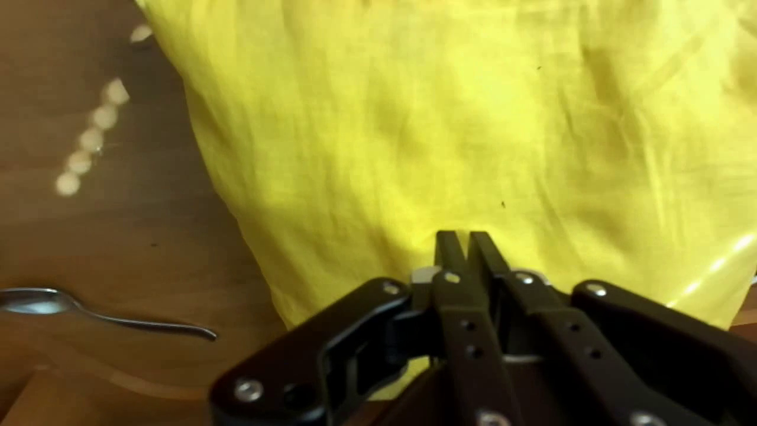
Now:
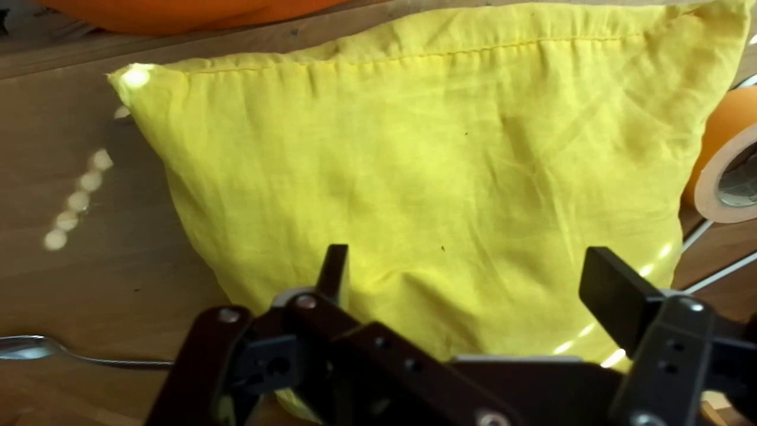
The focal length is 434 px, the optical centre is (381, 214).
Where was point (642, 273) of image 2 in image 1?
[740, 244]
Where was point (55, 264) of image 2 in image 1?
[67, 211]
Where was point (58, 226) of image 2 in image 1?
[70, 168]
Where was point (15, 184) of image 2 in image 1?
[23, 117]
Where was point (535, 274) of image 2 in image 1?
[613, 239]
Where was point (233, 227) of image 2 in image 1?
[263, 163]
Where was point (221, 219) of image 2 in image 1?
[249, 152]
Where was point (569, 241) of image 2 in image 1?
[661, 200]
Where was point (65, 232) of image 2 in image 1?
[78, 175]
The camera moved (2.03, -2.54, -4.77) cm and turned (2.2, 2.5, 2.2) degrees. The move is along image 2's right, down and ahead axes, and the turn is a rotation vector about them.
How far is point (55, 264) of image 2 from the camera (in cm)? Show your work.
In image 1: (67, 211)
Lens distortion: small
Corrected for the turn = (67, 211) rotated by (-2.2, -2.5, -2.2) degrees = (37, 241)
Disparity in y = 241 - 264 = -23 px
Pixels from centre = 241 - 214 = 27 px
Depth = (focal length * move down - pixels from centre * move ahead) / disparity = (434 * (-2.54) - 27 * (-4.77)) / (-23) = (-1102.36 - (-128.79)) / (-23) = -973.57 / (-23) = 42.3 cm
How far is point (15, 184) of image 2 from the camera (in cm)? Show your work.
In image 1: (23, 117)
Lens distortion: small
Corrected for the turn = (23, 117) rotated by (-2.2, -2.5, -2.2) degrees = (-10, 146)
Disparity in y = 146 - 184 = -38 px
Pixels from centre = 146 - 214 = -68 px
Depth = (focal length * move down - pixels from centre * move ahead) / disparity = (434 * (-2.54) - (-68) * (-4.77)) / (-38) = (-1102.36 - 324.36) / (-38) = -1426.72 / (-38) = 37.5 cm
